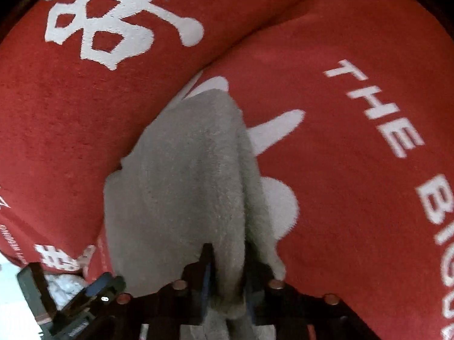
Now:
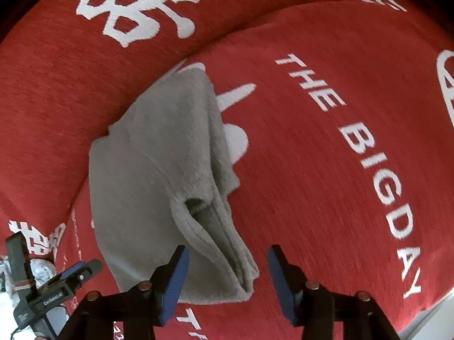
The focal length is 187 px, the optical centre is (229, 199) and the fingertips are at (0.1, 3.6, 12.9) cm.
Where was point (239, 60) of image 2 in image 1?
[276, 71]
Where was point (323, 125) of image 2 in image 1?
[397, 182]
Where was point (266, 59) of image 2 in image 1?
[312, 69]
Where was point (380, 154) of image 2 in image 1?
out of view
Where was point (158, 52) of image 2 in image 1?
[161, 68]
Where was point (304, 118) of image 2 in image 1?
[373, 169]
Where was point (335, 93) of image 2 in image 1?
[412, 126]
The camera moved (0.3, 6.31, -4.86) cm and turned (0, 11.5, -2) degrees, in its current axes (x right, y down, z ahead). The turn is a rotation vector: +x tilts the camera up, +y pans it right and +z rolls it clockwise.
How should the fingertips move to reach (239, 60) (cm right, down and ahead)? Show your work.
Match in image 1: (276, 71)
Lens distortion: too large to triangulate
Depth ≈ 18.6 cm
Right of the camera ≈ 1.3 cm
Down from the camera ≈ -17.6 cm
Offset = (right, down, depth) - fingertips = (1.3, -17.6, 18.6) - (0.1, 3.6, 12.9) = (1.2, -21.2, 5.7) cm
Would closing now pinch that exact spot? no
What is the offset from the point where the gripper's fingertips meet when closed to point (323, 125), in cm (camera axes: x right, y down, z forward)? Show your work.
Match in image 1: (397, 182)
Lens distortion: too large to triangulate
Depth ≈ 15.1 cm
Right of the camera ≈ 8.9 cm
Down from the camera ≈ -7.0 cm
Offset = (right, down, depth) - fingertips = (8.9, -7.0, 15.1) - (0.1, 3.6, 12.9) = (8.8, -10.6, 2.2) cm
Would closing now pinch that exact spot? no
